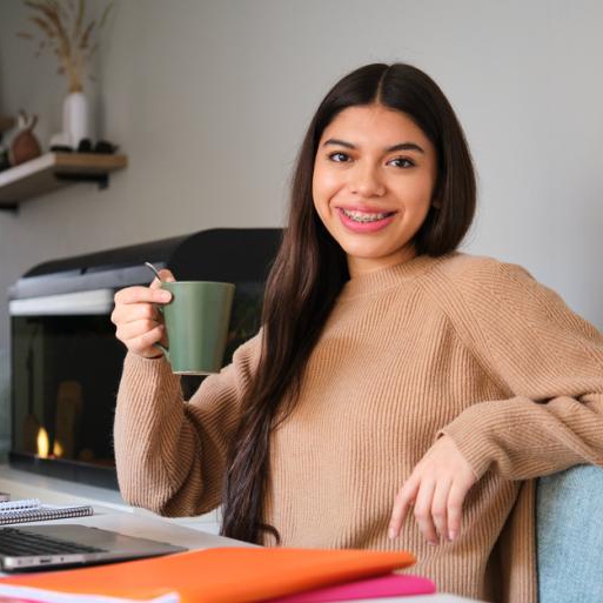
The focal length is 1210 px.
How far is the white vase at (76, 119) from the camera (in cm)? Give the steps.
Endpoints: (75, 91), (77, 146)
Physical size ~ 17.0 cm
Size in pixels = sqrt((77 - 75)**2 + (146 - 91)**2) = 55 px
Distance from the camera = focal length * physical size / size in pixels = 1210 * 17.0 / 55 = 374.0 cm
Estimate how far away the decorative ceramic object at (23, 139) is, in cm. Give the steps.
Endpoints: (20, 112), (27, 161)
Physical size ~ 16.7 cm
Size in pixels = sqrt((27 - 20)**2 + (161 - 112)**2) = 49 px
Distance from the camera = focal length * physical size / size in pixels = 1210 * 16.7 / 49 = 412.4 cm
